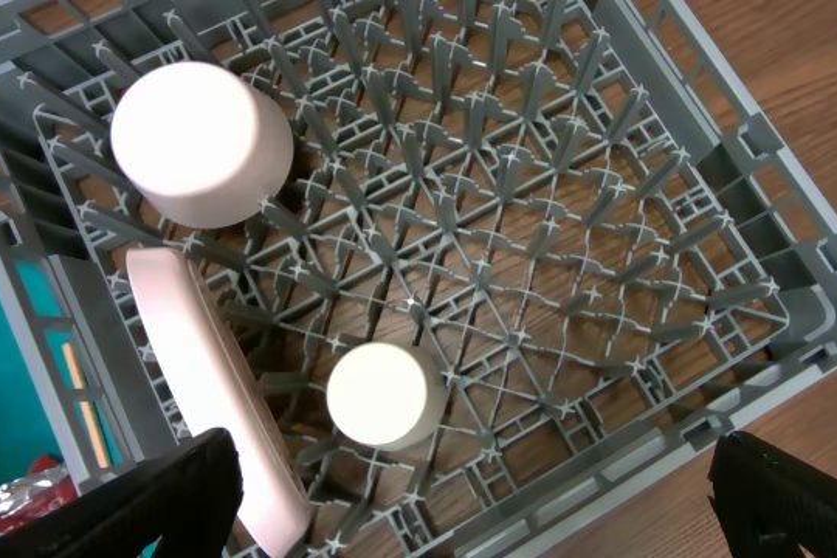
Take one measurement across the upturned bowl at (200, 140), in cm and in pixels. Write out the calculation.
Actual size ≈ 10.4 cm
Edge pixels: (145, 198), (254, 88)
Size in pixels = √((254 − 145)² + (198 − 88)²) = 155 px
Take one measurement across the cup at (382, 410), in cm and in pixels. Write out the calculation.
Actual size ≈ 6.0 cm
Edge pixels: (375, 449), (396, 344)
Size in pixels = √((396 − 375)² + (449 − 344)²) = 107 px
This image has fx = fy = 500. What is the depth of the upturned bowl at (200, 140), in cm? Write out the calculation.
Depth = focal length × actual size / size in pixels = 500 × 10.4 / 155 = 33.5 cm
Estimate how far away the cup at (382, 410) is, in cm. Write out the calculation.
Depth = focal length × actual size / size in pixels = 500 × 6.0 / 107 = 28.0 cm
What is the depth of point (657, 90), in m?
0.408
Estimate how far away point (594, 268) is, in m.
0.399
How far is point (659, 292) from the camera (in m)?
0.406
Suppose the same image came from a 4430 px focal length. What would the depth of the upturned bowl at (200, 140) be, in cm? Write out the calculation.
Depth = focal length × actual size / size in pixels = 4430 × 10.4 / 155 = 297.2 cm
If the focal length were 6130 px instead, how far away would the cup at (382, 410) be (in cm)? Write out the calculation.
Depth = focal length × actual size / size in pixels = 6130 × 6.0 / 107 = 343.7 cm
